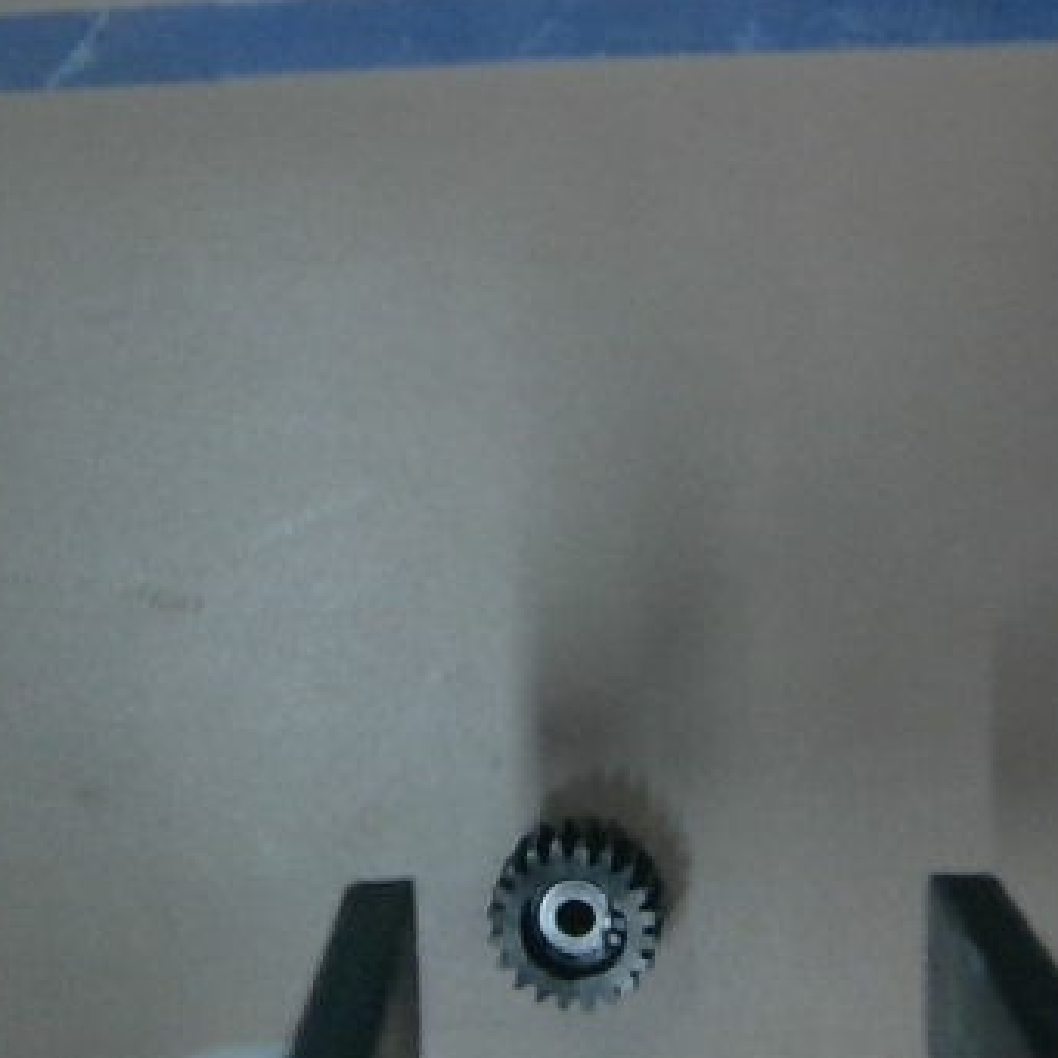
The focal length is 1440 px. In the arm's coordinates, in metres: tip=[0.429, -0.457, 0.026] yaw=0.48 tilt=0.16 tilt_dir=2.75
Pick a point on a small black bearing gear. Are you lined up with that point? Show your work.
Small black bearing gear: at (578, 898)
Spot straight below the gripper: (674, 884)
Offset right in the picture ~ -0.012 m
Offset up in the picture ~ -0.001 m
Picture right, in the arm's axes = (cos(yaw), sin(yaw)) = (cos(0.48), sin(0.48)) = (0.887, 0.462)
Picture up, in the arm's axes = (-sin(yaw), cos(yaw)) = (-0.462, 0.887)
Move = offset right * picture right + offset up * picture up = -0.012 * (0.887, 0.462) + (-0.001) * (-0.462, 0.887) = (-0.010, -0.006) m
New position = tip + move = (0.429, -0.457) + (-0.010, -0.006) = (0.419, -0.463) m
Distance to move = sqrt((-0.010)**2 + (-0.006)**2) = 0.012 m
Lined up (within 0.02 m)? 0.012 < 0.02, so yes
